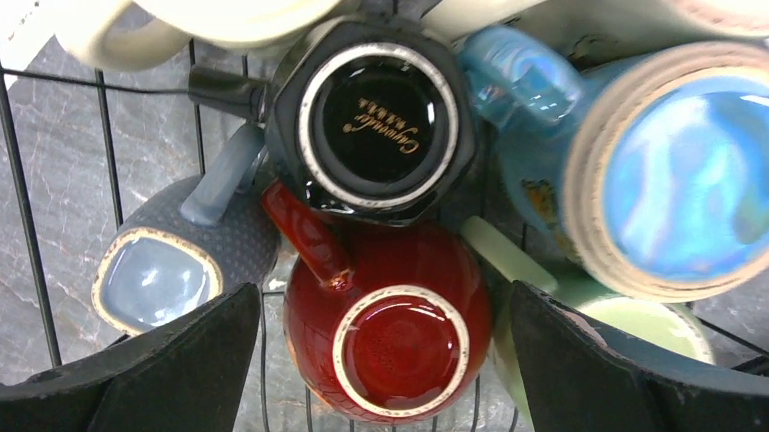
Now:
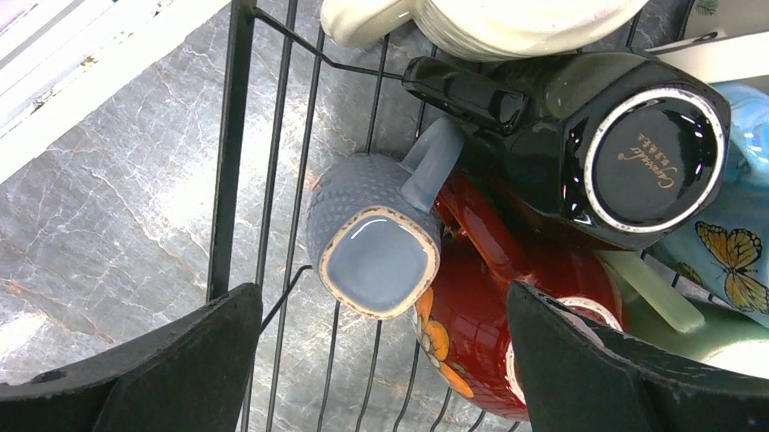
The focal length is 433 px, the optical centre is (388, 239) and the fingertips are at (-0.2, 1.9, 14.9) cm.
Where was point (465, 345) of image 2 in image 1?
[319, 356]
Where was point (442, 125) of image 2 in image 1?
[239, 132]
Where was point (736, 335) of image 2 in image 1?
[589, 295]
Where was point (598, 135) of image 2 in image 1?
[304, 110]
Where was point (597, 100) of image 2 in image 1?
[299, 74]
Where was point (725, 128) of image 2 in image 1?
[454, 75]
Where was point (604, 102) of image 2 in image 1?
[303, 74]
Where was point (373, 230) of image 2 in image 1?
[142, 253]
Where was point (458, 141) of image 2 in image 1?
[251, 143]
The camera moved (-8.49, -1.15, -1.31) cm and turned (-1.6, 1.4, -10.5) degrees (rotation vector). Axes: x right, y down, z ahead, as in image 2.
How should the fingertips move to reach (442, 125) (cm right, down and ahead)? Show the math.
Match in image 1: (239, 132)
Lens distortion: small
Without the rotation = (239, 132) rotated by (1.6, -1.4, 10.5) degrees = (249, 91)
Shift in x = 249 - 442 = -193 px
Pixels from centre = 249 - 388 = -139 px
Depth = (focal length × move right - pixels from centre × move ahead) / shift = (433 × (-8.49) - (-139) × (-1.31)) / (-193) = (-3676.17 - 182.09) / (-193) = -3858.26 / (-193) = 20.0 cm
Right of the camera = (x - centre x) × depth / focal length = (442 - 388) × 20.0 / 433 = 2.5 cm
Down from the camera = (y - centre y) × depth / focal length = (125 - 239) × 20.0 / 433 = -5.3 cm
Offset = (right, down, depth) - fingertips = (2.5, -5.3, 20.0) - (-0.2, 1.9, 14.9) = (2.7, -7.2, 5.1) cm
Between the fingers? no
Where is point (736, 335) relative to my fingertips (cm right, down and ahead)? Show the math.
Match in image 1: (589, 295)
Lens distortion: small
Without the rotation = (589, 295) rotated by (1.6, -1.4, 10.5) degrees = (563, 316)
Shift in x = 563 - 736 = -173 px
Pixels from centre = 563 - 388 = 175 px
Depth = (focal length × move right - pixels from centre × move ahead) / shift = (433 × (-8.49) - 175 × (-1.31)) / (-173) = (-3676.17 - (-229.25)) / (-173) = -3446.92 / (-173) = 19.9 cm
Right of the camera ≈ 16.2 cm
Down from the camera ≈ 4.5 cm
Offset = (right, down, depth) - fingertips = (16.2, 4.5, 19.9) - (-0.2, 1.9, 14.9) = (16.4, 2.6, 5.0) cm
Between the fingers? no
